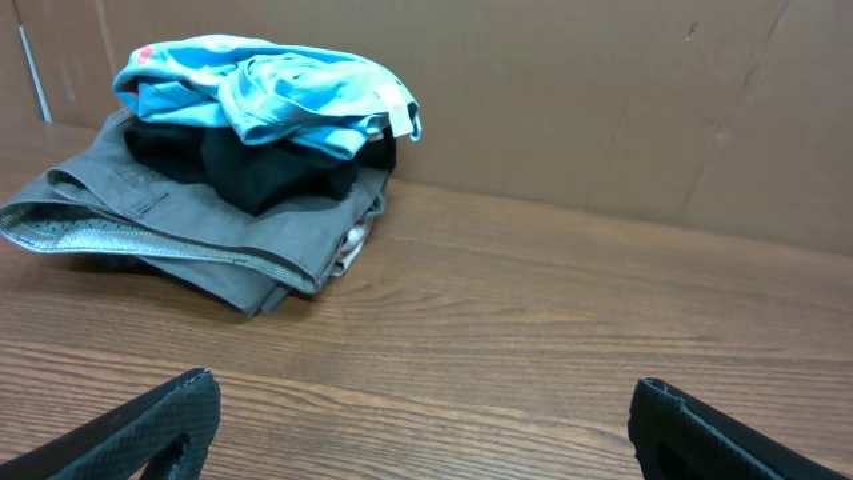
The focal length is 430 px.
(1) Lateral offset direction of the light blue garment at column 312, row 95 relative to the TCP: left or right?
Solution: To grasp the light blue garment at column 312, row 95, the jaws have to slide left.
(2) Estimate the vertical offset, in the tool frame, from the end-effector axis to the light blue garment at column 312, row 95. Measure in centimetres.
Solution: In the end effector's frame, the vertical correction needed to align with the light blue garment at column 312, row 95 is 2.6 centimetres up.
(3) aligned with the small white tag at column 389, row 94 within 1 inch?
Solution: No
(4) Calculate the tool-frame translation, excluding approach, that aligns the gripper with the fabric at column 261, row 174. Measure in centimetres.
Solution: The alignment correction needed for the fabric at column 261, row 174 in gripper coordinates is 12.4 centimetres left and 2.5 centimetres down.
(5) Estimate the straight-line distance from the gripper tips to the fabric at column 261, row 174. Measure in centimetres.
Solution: The separation between the fingertips and the fabric at column 261, row 174 measures 27.2 centimetres.
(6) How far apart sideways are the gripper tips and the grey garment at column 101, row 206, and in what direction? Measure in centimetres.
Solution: Measured left/right from the fingertips, the grey garment at column 101, row 206 sits 23.2 centimetres left.
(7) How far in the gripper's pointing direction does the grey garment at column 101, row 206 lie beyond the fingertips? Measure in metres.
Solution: Looking down the gripper's axis, the fingertips are behind the grey garment at column 101, row 206 by 0.214 metres.
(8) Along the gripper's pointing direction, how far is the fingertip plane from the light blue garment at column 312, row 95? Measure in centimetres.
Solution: The gripper's remaining advance to be level with the light blue garment at column 312, row 95 is 28.0 centimetres.
